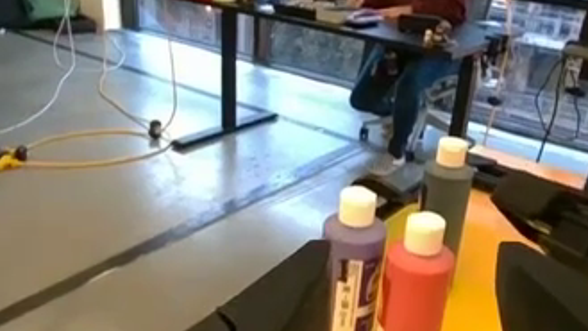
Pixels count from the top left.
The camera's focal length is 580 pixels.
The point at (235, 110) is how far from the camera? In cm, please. The camera is 331.2 centimeters from the point at (235, 110).
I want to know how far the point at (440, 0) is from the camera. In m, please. The camera is 2.544 meters from the point at (440, 0).
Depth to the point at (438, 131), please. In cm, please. That's 331.6 centimeters.
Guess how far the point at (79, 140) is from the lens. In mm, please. Somewhere near 3068 millimeters.
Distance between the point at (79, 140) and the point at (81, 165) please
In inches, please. Estimated: 12.0 inches.
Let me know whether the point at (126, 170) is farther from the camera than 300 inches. No
